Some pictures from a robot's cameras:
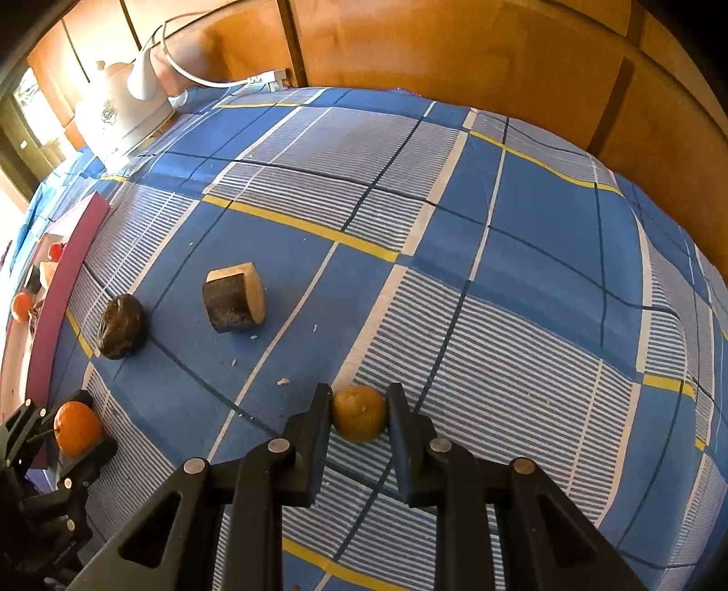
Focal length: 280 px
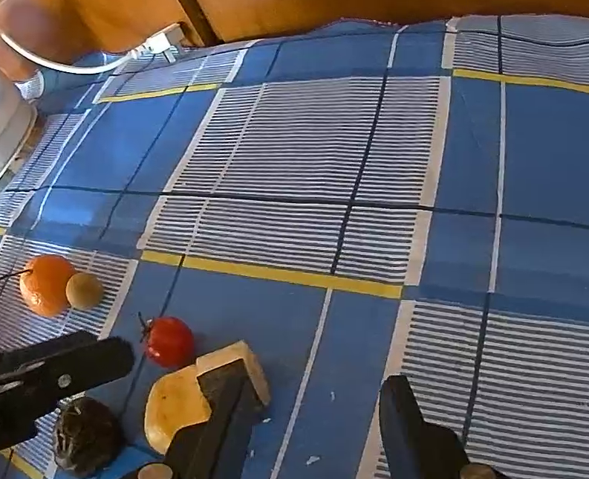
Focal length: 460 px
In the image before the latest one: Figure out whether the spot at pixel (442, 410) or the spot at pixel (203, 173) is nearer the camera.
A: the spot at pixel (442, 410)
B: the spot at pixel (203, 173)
A: the spot at pixel (442, 410)
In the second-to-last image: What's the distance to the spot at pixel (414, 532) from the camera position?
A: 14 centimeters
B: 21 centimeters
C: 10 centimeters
C: 10 centimeters
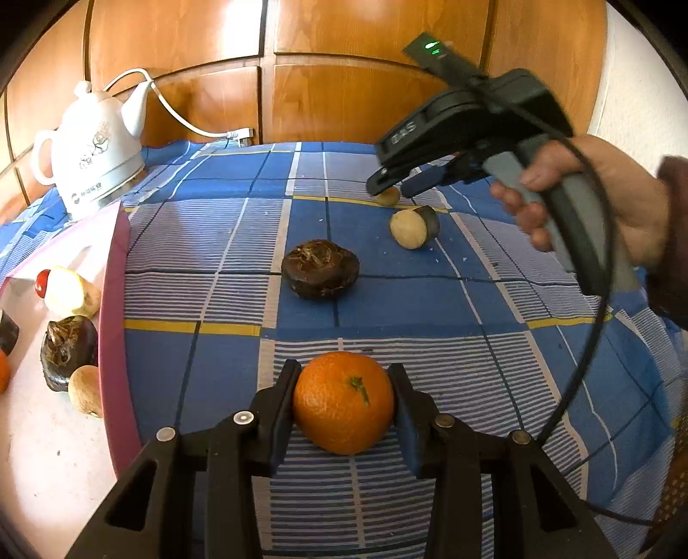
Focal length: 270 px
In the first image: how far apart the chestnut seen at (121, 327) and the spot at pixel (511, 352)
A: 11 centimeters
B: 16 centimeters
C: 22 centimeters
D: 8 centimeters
C: 22 centimeters
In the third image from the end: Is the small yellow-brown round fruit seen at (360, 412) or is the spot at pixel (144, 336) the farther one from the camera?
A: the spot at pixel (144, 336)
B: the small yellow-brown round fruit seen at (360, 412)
A: the spot at pixel (144, 336)
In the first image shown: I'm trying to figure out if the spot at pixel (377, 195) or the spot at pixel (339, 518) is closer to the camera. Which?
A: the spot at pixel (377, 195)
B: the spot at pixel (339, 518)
B: the spot at pixel (339, 518)
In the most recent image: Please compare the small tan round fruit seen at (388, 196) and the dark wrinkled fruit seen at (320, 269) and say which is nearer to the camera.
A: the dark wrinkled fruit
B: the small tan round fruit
A: the dark wrinkled fruit
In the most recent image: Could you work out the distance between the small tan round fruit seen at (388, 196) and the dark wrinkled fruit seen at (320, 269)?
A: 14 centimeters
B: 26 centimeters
A: 14 centimeters
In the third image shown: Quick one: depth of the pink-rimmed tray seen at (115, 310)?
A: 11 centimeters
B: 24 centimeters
A: 11 centimeters
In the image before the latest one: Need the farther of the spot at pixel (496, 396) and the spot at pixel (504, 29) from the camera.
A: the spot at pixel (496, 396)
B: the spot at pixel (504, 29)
B: the spot at pixel (504, 29)
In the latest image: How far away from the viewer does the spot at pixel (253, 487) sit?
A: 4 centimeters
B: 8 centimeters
B: 8 centimeters
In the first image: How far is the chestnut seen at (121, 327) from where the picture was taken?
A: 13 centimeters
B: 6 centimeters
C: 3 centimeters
A: 13 centimeters
